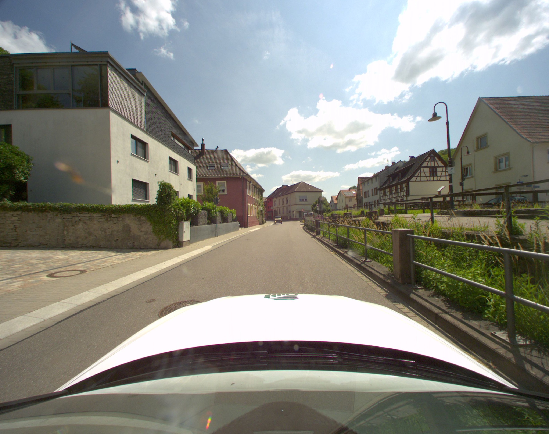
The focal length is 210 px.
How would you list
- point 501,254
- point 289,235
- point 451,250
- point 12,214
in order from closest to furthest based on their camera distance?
point 501,254
point 451,250
point 12,214
point 289,235

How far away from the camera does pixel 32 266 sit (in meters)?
5.91

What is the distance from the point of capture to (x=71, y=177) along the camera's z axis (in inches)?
445

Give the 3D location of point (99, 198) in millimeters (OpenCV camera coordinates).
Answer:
(-9866, -917, 11327)

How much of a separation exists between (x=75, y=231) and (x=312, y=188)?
5996cm

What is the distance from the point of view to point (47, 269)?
18.8 ft

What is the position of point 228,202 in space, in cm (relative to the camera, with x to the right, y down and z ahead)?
(-700, -190, 2898)

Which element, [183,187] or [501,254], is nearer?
[501,254]

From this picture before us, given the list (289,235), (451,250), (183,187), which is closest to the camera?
(451,250)

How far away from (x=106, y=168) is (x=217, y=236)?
790cm

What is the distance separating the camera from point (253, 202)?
34.1m

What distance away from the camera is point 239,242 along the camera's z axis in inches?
495

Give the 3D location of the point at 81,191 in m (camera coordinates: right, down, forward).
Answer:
(-10.83, -1.34, 11.27)

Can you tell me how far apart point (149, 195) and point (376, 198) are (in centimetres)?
4816

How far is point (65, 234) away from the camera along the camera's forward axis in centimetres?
886

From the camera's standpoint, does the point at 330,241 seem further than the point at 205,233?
No

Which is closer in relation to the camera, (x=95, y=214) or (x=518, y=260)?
(x=518, y=260)

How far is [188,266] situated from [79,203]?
7.06 m

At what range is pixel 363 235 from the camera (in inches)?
285

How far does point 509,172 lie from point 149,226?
2936 centimetres

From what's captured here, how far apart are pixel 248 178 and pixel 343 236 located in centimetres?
2329

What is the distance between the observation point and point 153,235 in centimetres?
977

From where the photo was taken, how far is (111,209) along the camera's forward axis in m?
9.24
